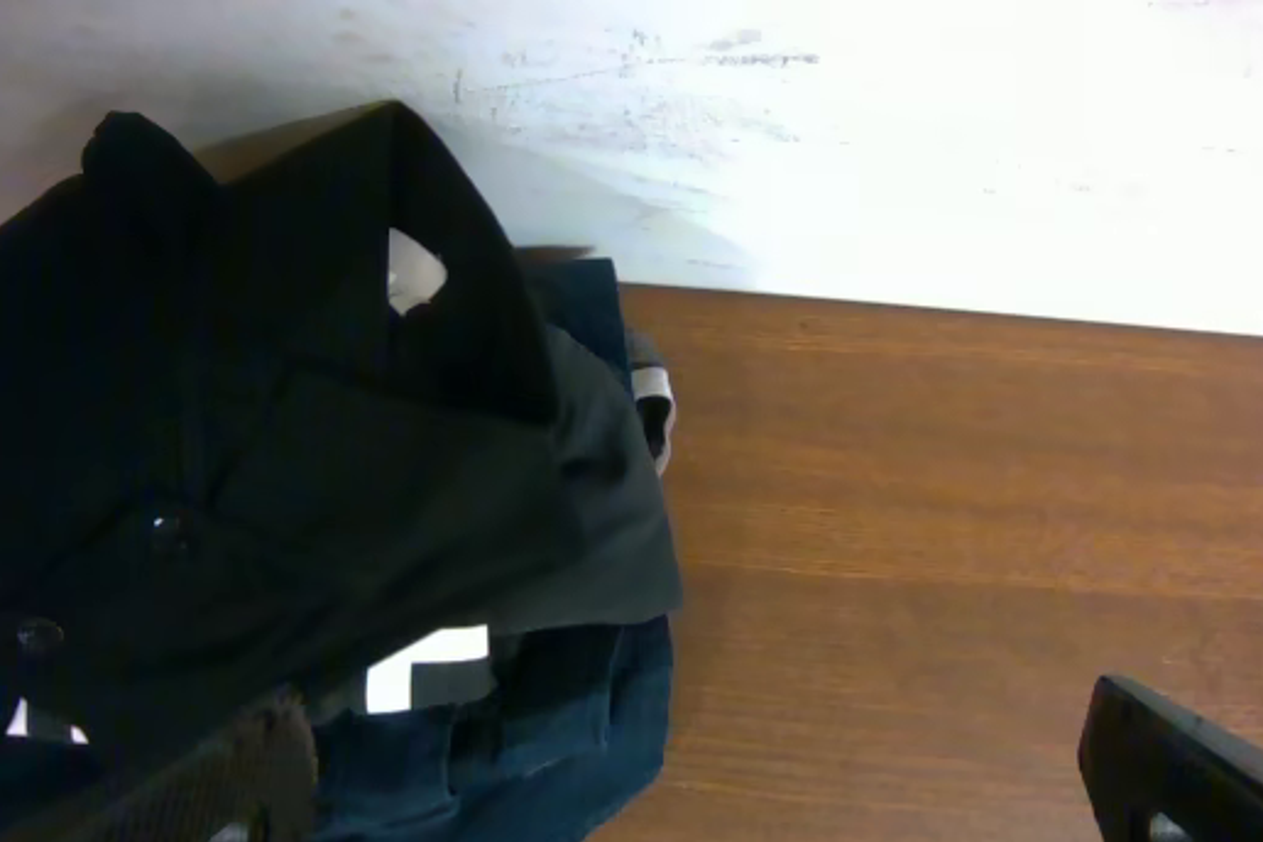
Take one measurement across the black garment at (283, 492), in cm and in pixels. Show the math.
Actual span ≈ 18.6 cm
Endpoints: (197, 164), (333, 680)
Apparent span = √((333 − 197)² + (680 − 164)²) = 534 px
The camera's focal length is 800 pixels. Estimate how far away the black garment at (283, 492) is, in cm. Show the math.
Depth = focal length × actual span ÷ apparent span = 800 × 18.6 ÷ 534 = 27.9 cm
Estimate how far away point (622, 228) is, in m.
0.374
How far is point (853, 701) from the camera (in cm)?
37.6
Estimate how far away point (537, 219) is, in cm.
37.1
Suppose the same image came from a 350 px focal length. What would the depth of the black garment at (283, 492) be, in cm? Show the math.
Depth = focal length × actual span ÷ apparent span = 350 × 18.6 ÷ 534 = 12.2 cm
